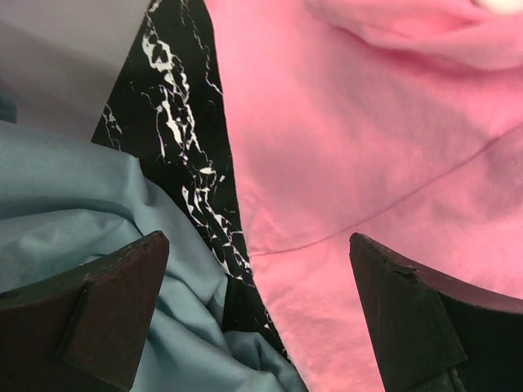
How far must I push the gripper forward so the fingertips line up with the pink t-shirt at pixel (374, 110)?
4.8 centimeters ahead.
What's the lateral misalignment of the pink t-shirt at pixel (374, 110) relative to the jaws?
I'd say 5.5 centimeters to the right.
